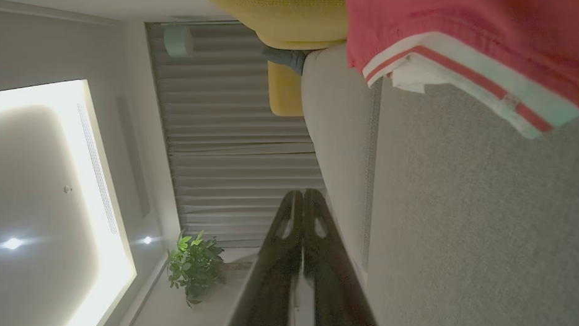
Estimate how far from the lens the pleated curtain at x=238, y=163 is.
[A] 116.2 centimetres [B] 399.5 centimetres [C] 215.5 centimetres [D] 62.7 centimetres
[B]
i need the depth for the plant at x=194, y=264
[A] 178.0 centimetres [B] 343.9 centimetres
[B]
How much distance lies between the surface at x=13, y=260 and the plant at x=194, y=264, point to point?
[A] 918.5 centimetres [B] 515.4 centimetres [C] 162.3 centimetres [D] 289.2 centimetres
[C]
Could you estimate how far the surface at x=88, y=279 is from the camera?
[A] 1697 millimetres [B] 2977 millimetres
[B]
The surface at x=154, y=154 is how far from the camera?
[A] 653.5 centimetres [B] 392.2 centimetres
[B]
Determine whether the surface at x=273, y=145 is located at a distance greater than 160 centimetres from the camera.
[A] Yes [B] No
[A]
